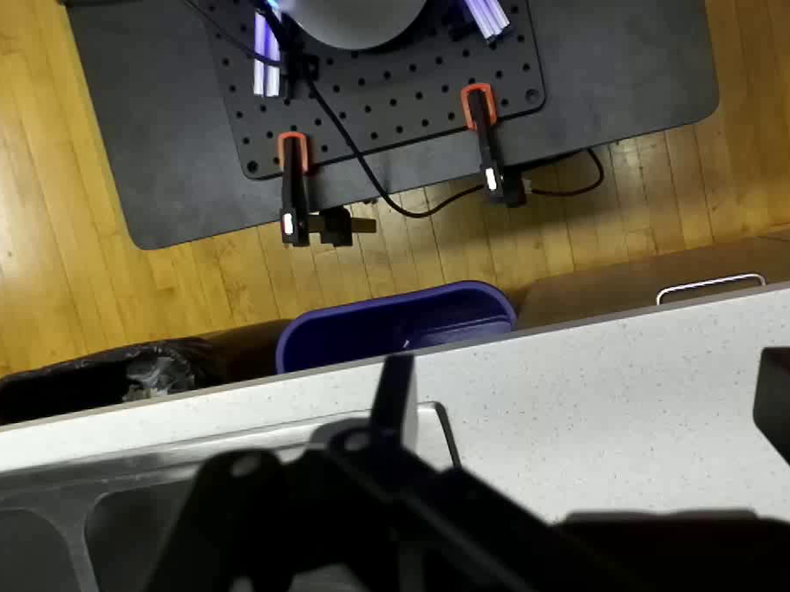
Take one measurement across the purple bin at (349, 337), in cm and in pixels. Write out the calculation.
Real size ≈ 35.9 cm
Opposite edges: (277, 344), (511, 303)
Size in the image = √((511 − 277)² + (344 − 303)²) = 238 px
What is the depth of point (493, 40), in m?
0.567
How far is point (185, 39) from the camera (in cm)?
61.9
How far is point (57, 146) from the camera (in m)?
1.553
